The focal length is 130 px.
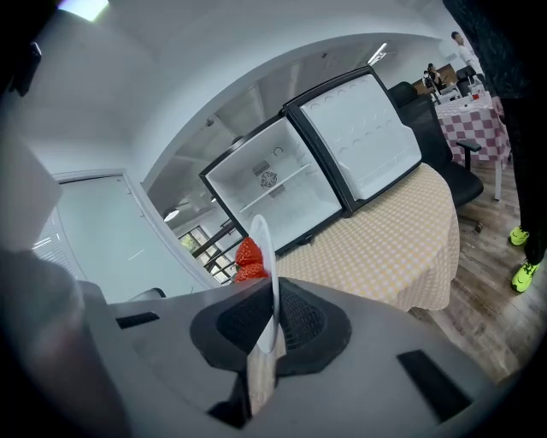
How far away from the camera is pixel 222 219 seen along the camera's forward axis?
4275 millimetres

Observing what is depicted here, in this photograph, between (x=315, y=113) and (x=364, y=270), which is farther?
(x=315, y=113)

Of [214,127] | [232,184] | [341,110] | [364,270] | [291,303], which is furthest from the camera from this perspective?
[214,127]

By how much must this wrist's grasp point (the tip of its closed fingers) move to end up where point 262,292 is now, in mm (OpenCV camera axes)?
(-3, 7, -13)

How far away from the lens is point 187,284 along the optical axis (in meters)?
1.217

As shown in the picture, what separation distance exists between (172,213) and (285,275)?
4707 mm

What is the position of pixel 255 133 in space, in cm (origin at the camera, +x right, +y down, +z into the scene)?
(-7.0, -30.5, 42.3)

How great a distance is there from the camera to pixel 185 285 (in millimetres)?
1194

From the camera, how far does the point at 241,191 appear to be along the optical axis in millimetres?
684

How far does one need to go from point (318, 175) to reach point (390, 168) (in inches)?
11.23

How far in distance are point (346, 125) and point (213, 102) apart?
1476mm

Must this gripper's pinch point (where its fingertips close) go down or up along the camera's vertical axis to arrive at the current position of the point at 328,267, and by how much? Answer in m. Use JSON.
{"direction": "down", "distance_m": 0.102}

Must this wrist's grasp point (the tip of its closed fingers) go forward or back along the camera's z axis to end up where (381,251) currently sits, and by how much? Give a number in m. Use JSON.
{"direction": "forward", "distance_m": 0.171}

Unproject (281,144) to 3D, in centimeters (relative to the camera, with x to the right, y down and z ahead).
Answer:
(3.4, -37.2, 60.8)

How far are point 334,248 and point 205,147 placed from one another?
167.58 inches

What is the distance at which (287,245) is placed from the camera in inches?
21.50

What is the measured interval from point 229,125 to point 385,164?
13.660 feet

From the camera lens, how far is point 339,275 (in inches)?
12.48

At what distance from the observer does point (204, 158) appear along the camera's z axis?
3641 mm

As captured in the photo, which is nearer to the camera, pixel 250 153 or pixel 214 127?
pixel 250 153

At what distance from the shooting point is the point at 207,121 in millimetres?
2199

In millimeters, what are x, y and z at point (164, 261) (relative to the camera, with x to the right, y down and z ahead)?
(-1224, 491, 1134)

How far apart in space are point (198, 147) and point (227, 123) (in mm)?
1068

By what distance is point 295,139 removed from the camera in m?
0.453

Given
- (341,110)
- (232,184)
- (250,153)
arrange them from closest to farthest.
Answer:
(341,110) < (250,153) < (232,184)

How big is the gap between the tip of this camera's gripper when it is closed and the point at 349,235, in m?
0.408
